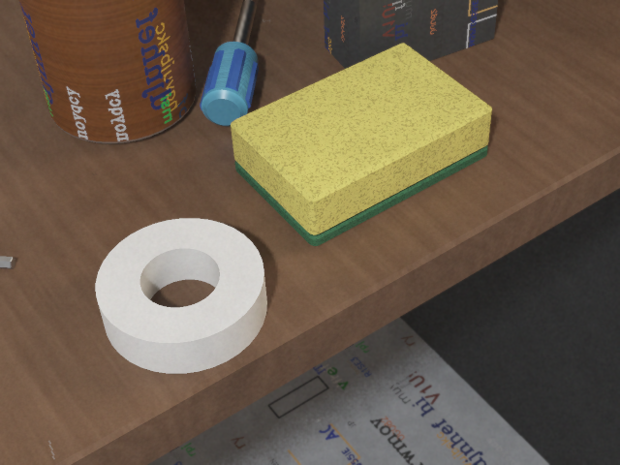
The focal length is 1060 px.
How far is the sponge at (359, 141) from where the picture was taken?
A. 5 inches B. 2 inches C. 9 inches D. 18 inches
D
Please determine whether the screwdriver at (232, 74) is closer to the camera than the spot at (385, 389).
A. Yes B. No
A
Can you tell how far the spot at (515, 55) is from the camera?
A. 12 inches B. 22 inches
B
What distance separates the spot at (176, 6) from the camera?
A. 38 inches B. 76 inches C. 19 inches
C
